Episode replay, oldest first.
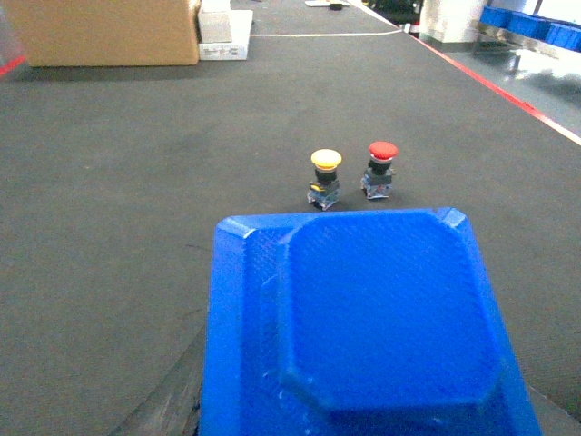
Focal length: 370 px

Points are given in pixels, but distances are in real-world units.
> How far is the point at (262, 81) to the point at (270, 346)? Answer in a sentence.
They're about 98.3 centimetres apart.
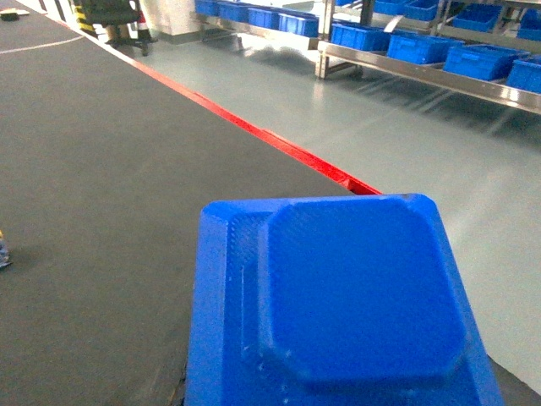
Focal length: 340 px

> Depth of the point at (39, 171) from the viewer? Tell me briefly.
57.1 centimetres, roughly.
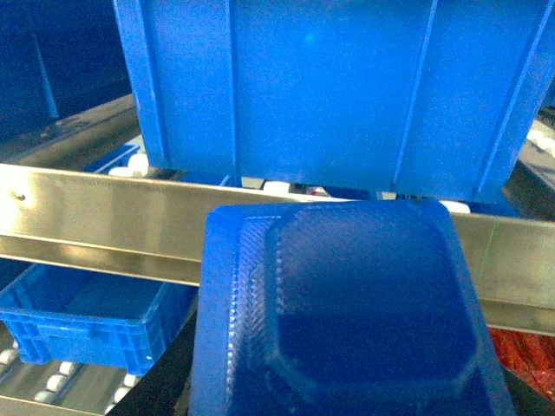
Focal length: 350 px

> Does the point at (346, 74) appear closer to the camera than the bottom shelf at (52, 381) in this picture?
yep
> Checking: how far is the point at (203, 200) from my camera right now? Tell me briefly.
About 26.1 centimetres.
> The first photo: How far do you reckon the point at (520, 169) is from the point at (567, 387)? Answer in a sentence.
I'd say 41.0 centimetres.
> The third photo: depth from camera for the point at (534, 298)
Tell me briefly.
Close to 28.1 centimetres.
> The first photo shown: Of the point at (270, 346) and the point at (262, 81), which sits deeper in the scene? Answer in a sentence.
The point at (262, 81) sits farther back.
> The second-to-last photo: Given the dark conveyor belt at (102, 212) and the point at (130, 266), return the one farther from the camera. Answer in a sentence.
It would be the dark conveyor belt at (102, 212).
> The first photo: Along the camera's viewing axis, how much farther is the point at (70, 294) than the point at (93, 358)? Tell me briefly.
Looks like 5.6 centimetres.
